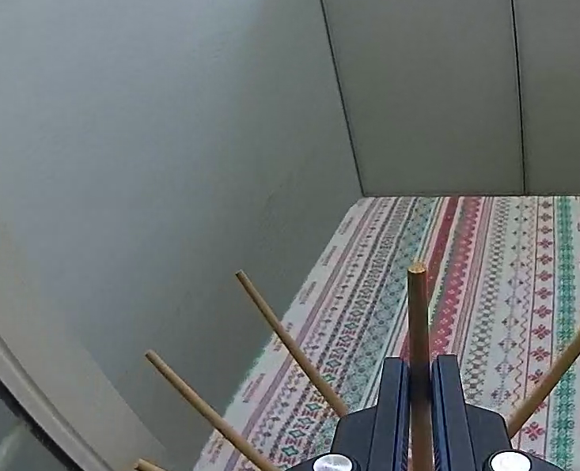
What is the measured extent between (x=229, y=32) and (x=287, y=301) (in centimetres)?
49.1

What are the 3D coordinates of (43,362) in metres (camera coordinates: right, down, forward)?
(-0.203, 0.095, 0.346)

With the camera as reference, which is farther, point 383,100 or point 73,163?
point 383,100

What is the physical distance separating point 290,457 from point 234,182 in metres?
0.48

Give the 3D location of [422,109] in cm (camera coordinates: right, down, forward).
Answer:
(28.2, -28.1, 102.3)

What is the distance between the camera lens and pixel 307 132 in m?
0.97

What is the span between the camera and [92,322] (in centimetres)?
53.4

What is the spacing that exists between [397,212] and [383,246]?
80 mm

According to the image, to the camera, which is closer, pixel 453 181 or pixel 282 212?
pixel 282 212

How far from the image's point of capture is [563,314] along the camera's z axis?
0.42m

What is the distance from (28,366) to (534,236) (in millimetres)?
547

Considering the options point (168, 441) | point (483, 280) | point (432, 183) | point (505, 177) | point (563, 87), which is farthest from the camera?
point (432, 183)

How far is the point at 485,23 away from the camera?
0.85 m

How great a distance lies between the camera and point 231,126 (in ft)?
2.49

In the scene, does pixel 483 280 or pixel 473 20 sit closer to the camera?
pixel 483 280

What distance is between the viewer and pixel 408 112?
1042 mm

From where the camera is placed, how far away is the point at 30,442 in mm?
334

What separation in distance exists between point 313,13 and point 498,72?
1.342ft

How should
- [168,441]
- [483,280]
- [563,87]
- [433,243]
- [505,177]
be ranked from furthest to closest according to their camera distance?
[505,177]
[563,87]
[168,441]
[433,243]
[483,280]

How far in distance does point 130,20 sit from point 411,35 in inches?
23.98

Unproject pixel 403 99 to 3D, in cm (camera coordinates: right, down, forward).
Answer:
(24.0, -30.1, 103.0)

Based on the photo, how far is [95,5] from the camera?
1.659 ft

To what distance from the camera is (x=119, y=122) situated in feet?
1.85
